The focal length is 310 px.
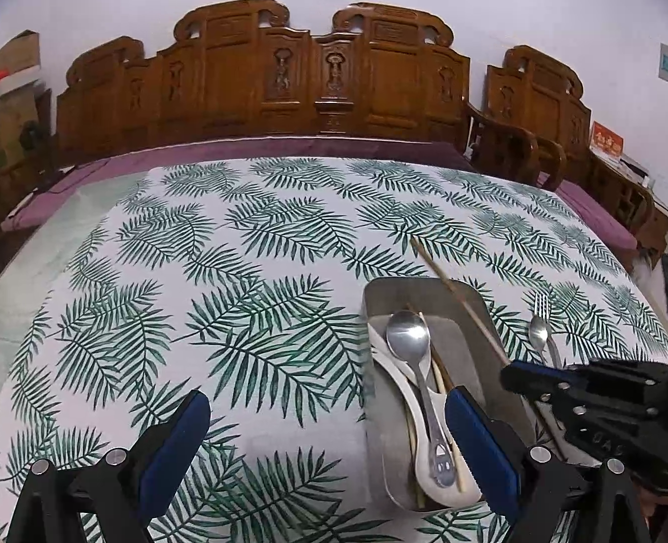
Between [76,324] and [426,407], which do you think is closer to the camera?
[426,407]

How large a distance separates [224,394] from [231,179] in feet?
1.511

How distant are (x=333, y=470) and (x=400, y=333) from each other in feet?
0.435

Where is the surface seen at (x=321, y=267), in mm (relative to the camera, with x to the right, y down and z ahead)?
(-16, -5, 381)

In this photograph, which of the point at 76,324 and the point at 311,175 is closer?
the point at 76,324

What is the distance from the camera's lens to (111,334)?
0.915 feet

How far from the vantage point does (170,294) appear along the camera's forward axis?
1.090 ft

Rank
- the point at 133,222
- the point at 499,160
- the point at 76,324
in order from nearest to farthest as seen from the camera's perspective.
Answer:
the point at 76,324
the point at 133,222
the point at 499,160

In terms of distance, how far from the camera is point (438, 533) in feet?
0.519

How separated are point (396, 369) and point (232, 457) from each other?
0.156 m

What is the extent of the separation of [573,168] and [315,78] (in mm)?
1388

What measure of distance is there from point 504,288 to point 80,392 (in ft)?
1.738

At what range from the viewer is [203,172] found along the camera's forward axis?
24.16 inches

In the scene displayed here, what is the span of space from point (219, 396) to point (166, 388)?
0.183ft

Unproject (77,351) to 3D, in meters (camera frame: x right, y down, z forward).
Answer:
(-0.297, 0.082, 0.254)

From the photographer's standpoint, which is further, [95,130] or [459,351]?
[95,130]

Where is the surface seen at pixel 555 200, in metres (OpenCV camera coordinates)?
(0.611, -0.216, 0.679)

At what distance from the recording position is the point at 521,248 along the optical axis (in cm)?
45.8

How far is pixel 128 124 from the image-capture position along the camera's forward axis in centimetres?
111.7

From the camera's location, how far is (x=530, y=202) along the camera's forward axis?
2.057 feet

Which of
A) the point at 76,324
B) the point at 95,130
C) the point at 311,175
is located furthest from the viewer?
the point at 95,130

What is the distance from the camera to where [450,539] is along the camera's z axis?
0.500 feet

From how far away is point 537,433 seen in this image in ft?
0.716
